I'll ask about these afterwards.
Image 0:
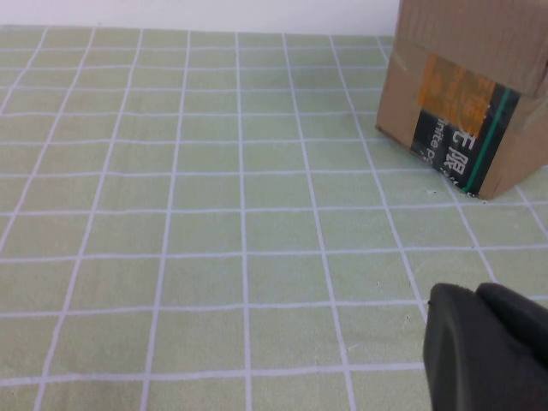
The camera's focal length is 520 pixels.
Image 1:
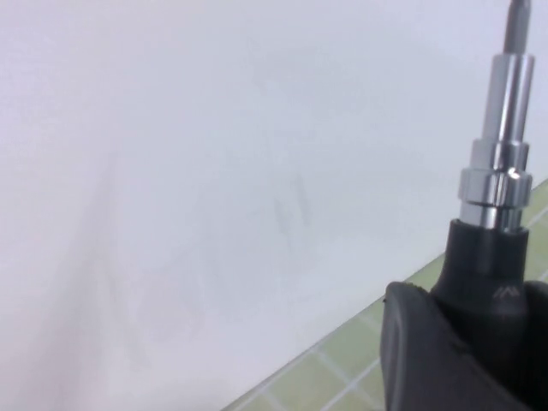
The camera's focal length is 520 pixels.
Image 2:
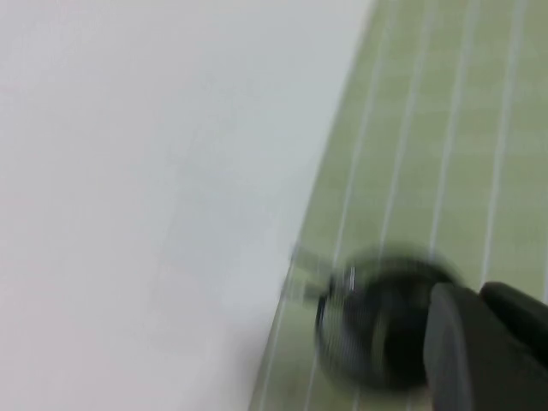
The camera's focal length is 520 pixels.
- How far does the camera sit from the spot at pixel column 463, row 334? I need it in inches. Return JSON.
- {"result_in": 3.3}
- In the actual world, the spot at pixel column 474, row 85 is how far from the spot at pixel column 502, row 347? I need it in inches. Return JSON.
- {"result_in": 14.0}
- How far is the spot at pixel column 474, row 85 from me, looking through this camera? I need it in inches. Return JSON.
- {"result_in": 15.5}
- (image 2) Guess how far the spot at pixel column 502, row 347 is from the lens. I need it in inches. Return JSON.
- {"result_in": 3.2}
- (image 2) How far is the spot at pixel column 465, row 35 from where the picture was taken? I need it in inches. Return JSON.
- {"result_in": 16.3}
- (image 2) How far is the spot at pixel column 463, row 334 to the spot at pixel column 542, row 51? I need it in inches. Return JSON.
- {"result_in": 13.9}
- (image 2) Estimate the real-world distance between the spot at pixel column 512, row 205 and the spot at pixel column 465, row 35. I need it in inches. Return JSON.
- {"result_in": 6.0}
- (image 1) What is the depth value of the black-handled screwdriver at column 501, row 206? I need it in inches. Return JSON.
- {"result_in": 4.2}
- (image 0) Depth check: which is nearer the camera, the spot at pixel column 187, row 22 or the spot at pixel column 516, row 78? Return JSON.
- {"result": "spot at pixel column 516, row 78"}
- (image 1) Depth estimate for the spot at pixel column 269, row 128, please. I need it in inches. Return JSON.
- {"result_in": 13.3}
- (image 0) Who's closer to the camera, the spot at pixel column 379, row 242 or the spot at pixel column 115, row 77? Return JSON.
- {"result": "spot at pixel column 379, row 242"}
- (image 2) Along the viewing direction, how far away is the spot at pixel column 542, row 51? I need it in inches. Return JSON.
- {"result_in": 14.5}
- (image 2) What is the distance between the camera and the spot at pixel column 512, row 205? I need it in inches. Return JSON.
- {"result_in": 13.5}
